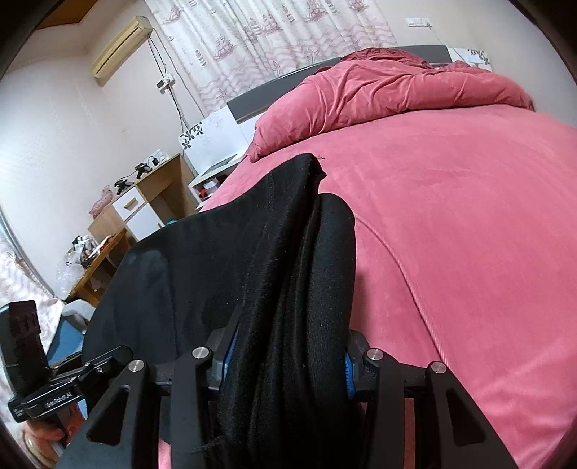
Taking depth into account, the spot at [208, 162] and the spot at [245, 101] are 0.60 m apart.
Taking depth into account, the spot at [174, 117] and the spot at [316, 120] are 1.50 m apart.
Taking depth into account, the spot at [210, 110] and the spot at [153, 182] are 0.76 m apart.
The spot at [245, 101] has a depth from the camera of 1.35 m.
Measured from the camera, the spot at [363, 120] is 0.75 m away.
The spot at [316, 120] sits 0.79 m from the camera.
